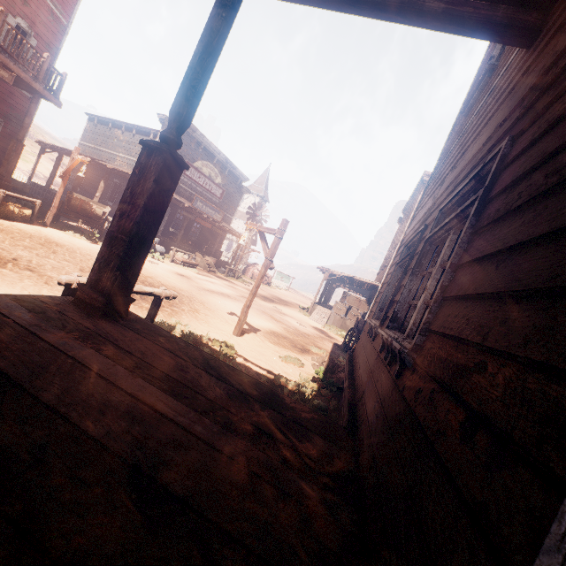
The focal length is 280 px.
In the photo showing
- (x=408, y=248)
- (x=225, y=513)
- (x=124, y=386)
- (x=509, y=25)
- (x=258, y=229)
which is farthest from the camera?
(x=258, y=229)

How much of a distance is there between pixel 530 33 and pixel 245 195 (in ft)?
169

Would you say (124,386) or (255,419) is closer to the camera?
(124,386)

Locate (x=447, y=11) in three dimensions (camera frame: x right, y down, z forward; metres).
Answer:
(1.41, -2.34, 2.44)

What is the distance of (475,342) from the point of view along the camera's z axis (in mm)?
1101

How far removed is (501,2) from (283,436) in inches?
152

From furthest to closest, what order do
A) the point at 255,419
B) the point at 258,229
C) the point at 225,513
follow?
the point at 258,229 → the point at 255,419 → the point at 225,513

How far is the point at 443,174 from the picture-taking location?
436 centimetres

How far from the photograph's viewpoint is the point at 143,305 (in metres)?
6.84

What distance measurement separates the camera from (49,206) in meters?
16.3

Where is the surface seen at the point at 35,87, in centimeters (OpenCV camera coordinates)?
(-900, -710, 1030)

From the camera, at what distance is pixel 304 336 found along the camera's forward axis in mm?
11992

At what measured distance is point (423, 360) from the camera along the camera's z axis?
1.60 meters

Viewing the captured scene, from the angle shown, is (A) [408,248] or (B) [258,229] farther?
(B) [258,229]

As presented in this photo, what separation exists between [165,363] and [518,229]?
233cm

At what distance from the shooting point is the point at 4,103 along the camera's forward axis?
1270cm

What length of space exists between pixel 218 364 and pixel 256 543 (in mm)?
1663

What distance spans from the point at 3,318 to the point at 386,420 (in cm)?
258

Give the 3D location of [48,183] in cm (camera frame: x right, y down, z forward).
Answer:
(-1550, -657, 1869)

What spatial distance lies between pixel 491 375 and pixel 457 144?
178 inches

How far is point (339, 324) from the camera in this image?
2031 centimetres

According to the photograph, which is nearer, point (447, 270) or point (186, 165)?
point (447, 270)

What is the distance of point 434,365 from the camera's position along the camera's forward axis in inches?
55.5
